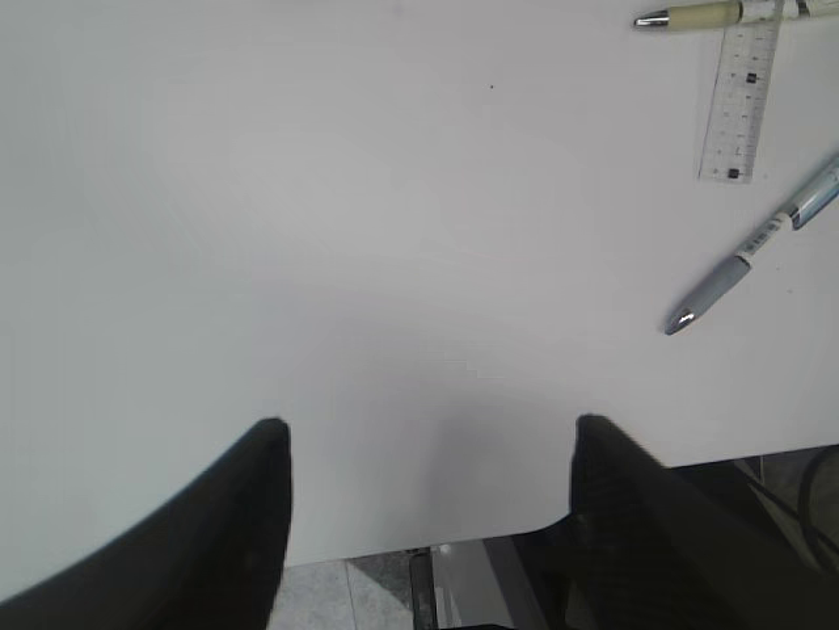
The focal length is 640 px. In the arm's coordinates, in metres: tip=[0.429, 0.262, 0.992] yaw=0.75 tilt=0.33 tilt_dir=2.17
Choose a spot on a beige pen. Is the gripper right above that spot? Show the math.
Beige pen: at (669, 22)
Spot straight below the gripper: (404, 336)
Error right in the image ≈ 0.138 m
Error up in the image ≈ 0.167 m
Image right, in the arm's axes = (cos(yaw), sin(yaw)) = (cos(0.75), sin(0.75)) = (0.732, 0.682)
Image up, in the arm's axes = (-sin(yaw), cos(yaw)) = (-0.682, 0.732)
Move = error right × image right + error up × image up = 0.138 × (0.732, 0.682) + 0.167 × (-0.682, 0.732) = (-0.013, 0.216) m
New position = tip + move = (0.429, 0.262) + (-0.013, 0.216) = (0.416, 0.478) m
Distance to move = √((-0.013)² + 0.216²) = 0.216 m
Lined up (within 0.02 m)? 0.216 ≥ 0.02, so no
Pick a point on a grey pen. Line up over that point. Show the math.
Grey pen: at (810, 200)
Spot straight below the gripper: (404, 336)
Error right in the image ≈ 0.217 m
Error up in the image ≈ 0.075 m
Image right, in the arm's axes = (cos(yaw), sin(yaw)) = (cos(0.75), sin(0.75)) = (0.732, 0.682)
Image up, in the arm's axes = (-sin(yaw), cos(yaw)) = (-0.682, 0.732)
Move = error right × image right + error up × image up = 0.217 × (0.732, 0.682) + 0.075 × (-0.682, 0.732) = (0.108, 0.203) m
New position = tip + move = (0.429, 0.262) + (0.108, 0.203) = (0.537, 0.465) m
Distance to move = √(0.108² + 0.203²) = 0.230 m
Lined up already (within 0.02 m)? 0.230 ≥ 0.02, so no
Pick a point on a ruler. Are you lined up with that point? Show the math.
Ruler: at (747, 55)
Spot straight below the gripper: (404, 336)
Error right in the image ≈ 0.184 m
Error up in the image ≈ 0.152 m
Image right, in the arm's axes = (cos(yaw), sin(yaw)) = (cos(0.75), sin(0.75)) = (0.732, 0.682)
Image up, in the arm's axes = (-sin(yaw), cos(yaw)) = (-0.682, 0.732)
Move = error right × image right + error up × image up = 0.184 × (0.732, 0.682) + 0.152 × (-0.682, 0.732) = (0.031, 0.237) m
New position = tip + move = (0.429, 0.262) + (0.031, 0.237) = (0.460, 0.499) m
Distance to move = √(0.031² + 0.237²) = 0.239 m
Lined up (within 0.02 m)? 0.239 ≥ 0.02, so no
